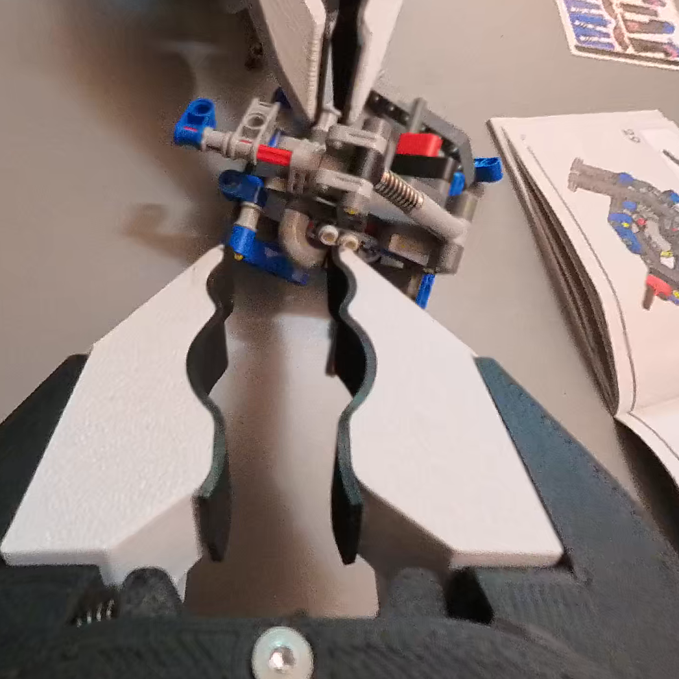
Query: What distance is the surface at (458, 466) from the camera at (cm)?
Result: About 7.8 cm
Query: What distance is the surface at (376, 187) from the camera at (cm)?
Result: About 13.7 cm
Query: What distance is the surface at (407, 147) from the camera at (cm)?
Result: About 15.3 cm
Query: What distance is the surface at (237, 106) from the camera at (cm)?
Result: About 20.0 cm
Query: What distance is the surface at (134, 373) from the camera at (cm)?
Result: About 8.6 cm
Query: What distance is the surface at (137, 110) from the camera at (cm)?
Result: About 18.4 cm
